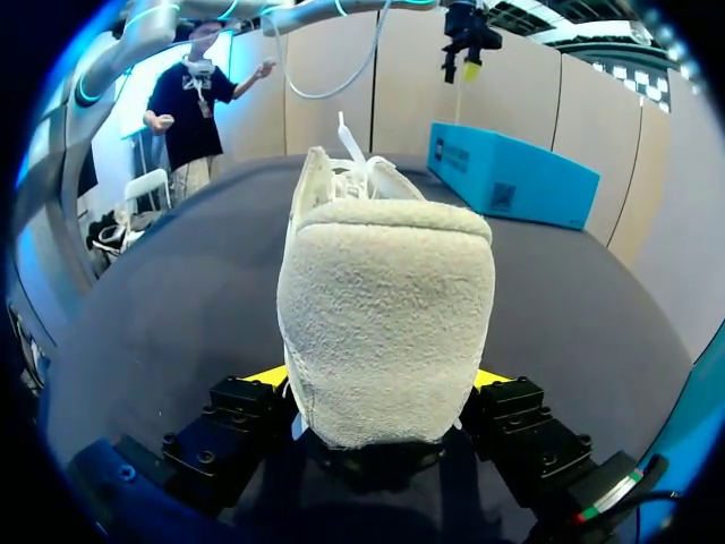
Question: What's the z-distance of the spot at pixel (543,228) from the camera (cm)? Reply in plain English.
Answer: It's 35.6 centimeters away.

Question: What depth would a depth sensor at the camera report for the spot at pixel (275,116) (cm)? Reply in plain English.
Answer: It's about 145.5 centimeters away.

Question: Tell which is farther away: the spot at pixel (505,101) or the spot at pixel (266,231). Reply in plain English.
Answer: Looks like the spot at pixel (505,101).

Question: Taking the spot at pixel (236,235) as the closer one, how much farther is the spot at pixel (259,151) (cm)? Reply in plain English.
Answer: 132.9 centimeters behind.

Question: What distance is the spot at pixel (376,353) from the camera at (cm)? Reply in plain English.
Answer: Roughly 6.1 centimeters.

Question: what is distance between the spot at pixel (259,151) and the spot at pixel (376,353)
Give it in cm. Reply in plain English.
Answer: About 212.8 centimeters, straight-line.

